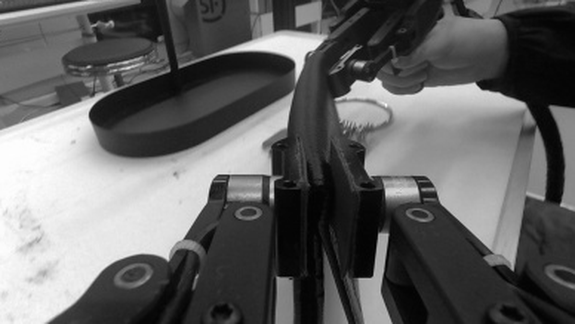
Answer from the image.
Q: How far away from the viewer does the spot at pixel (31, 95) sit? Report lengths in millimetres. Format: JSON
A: {"answer_mm": 2108}
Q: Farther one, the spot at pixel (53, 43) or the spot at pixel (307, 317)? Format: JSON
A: {"answer": "spot at pixel (53, 43)"}
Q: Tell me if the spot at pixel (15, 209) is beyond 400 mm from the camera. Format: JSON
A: {"answer": false}
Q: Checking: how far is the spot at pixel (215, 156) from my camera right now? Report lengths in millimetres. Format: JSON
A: {"answer_mm": 332}
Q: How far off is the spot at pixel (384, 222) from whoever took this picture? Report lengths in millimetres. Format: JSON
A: {"answer_mm": 84}
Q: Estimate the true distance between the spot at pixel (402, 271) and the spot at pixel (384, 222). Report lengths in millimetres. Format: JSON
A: {"answer_mm": 13}
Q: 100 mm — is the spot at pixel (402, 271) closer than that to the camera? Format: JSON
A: {"answer": true}
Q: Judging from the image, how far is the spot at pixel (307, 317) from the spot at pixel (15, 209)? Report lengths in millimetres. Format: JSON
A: {"answer_mm": 300}
